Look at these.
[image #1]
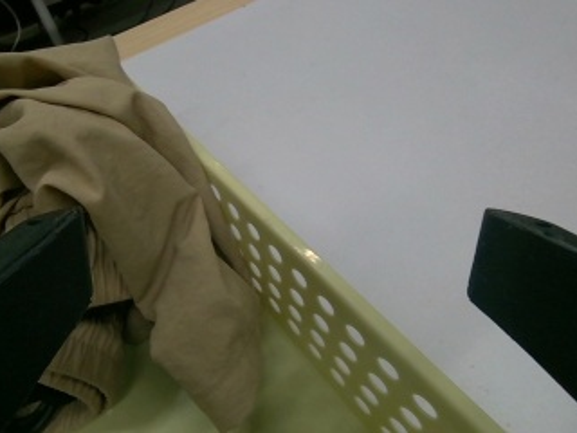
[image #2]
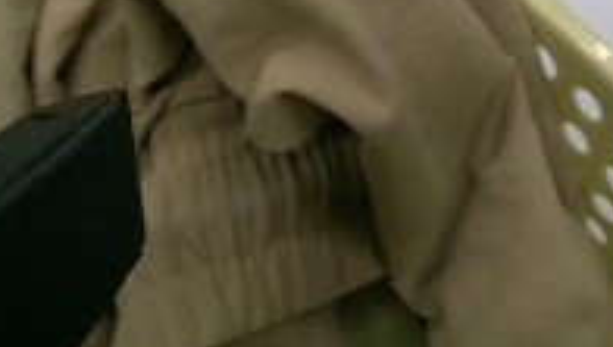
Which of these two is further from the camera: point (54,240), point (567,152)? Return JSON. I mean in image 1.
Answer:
{"value": "point (567,152)"}
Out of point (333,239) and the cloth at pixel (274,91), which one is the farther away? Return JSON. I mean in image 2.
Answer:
{"value": "point (333,239)"}
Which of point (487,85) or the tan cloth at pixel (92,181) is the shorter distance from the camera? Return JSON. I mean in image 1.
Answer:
{"value": "tan cloth at pixel (92,181)"}
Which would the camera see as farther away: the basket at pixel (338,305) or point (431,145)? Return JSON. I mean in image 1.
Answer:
{"value": "point (431,145)"}
